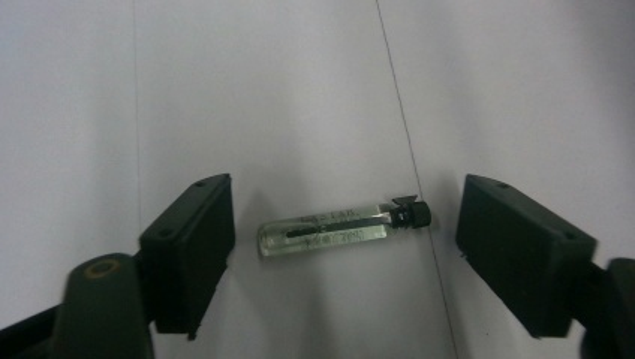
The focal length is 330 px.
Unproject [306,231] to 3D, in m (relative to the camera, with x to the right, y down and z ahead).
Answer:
(-0.003, 0.016, 0.097)

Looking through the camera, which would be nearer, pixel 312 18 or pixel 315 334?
pixel 315 334

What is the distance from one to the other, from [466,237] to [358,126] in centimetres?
5.0

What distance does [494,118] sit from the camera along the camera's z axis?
0.114 metres

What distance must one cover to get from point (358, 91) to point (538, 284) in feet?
0.261

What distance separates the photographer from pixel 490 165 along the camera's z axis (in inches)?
4.34

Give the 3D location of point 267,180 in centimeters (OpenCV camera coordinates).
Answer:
(-1.7, 0.0, 10.9)

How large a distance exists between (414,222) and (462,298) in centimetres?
2.9

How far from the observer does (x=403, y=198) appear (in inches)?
4.02

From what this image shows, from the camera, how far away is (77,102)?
0.114m

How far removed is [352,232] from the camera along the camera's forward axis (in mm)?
98

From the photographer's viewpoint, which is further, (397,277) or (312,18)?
(312,18)

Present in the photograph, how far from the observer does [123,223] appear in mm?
105

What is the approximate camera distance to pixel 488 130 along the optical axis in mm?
113

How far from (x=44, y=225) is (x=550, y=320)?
141 mm

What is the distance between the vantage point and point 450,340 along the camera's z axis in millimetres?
98
